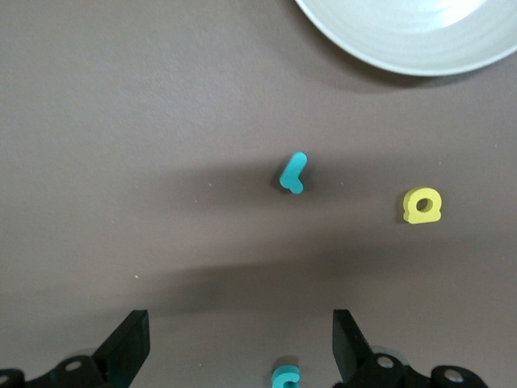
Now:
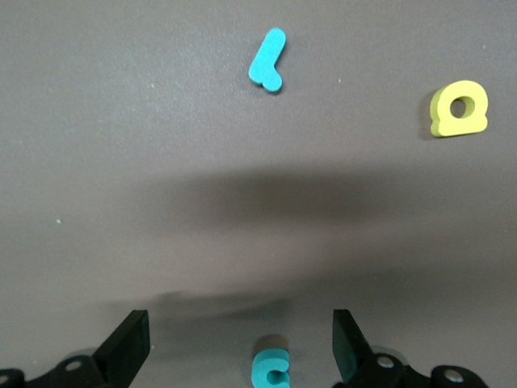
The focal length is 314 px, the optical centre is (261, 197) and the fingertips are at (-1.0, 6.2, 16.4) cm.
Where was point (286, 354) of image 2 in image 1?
[297, 369]
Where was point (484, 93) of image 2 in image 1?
[439, 196]
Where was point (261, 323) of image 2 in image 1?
[279, 348]
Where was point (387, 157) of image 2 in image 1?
[373, 234]
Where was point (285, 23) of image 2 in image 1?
[306, 148]
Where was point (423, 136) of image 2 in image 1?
[398, 221]
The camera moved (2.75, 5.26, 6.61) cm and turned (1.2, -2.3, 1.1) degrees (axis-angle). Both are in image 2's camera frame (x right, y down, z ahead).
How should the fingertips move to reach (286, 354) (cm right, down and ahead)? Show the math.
Same point in image 1: (297, 369)
Lens distortion: small
Without the rotation = (297, 369) rotated by (-1.2, 2.3, -1.1) degrees = (314, 378)
Shift in x = 314 - 286 = 28 px
Pixels from centre = 314 - 261 = 53 px
Depth = (focal length * move right - pixels from centre * move ahead) / shift = (314 * 2.75 - 53 * 6.61) / 28 = (863.5 - 350.33) / 28 = 513.17 / 28 = 18.3 cm
Right of the camera = (x - centre x) * depth / focal length = (286 - 261) * 18.3 / 314 = 1.5 cm
Down from the camera = (y - centre y) * depth / focal length = (354 - 197) * 18.3 / 314 = 9.2 cm
Offset = (right, down, depth) - fingertips = (1.5, 9.2, 18.3) - (-1.0, 6.2, 16.4) = (2.5, 3.0, 1.9) cm
Is that point where the fingertips would close? no
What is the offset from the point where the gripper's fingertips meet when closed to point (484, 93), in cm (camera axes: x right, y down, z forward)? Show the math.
Same point in image 1: (439, 196)
Lens distortion: small
Without the rotation = (439, 196) rotated by (-1.2, 2.3, -1.1) degrees = (456, 199)
Shift in y = 199 - 93 = 106 px
Pixels from centre = 199 - 197 = 2 px
Depth = (focal length * move down - pixels from centre * move ahead) / shift = (314 * 5.26 - 2 * 6.61) / 106 = (1651.64 - 13.22) / 106 = 1638.42 / 106 = 15.5 cm
Right of the camera: about 11.2 cm
Down from the camera: about -5.2 cm
Offset = (right, down, depth) - fingertips = (11.2, -5.2, 15.5) - (-1.0, 6.2, 16.4) = (12.2, -11.4, -0.9) cm
Is that point where the fingertips would close? no
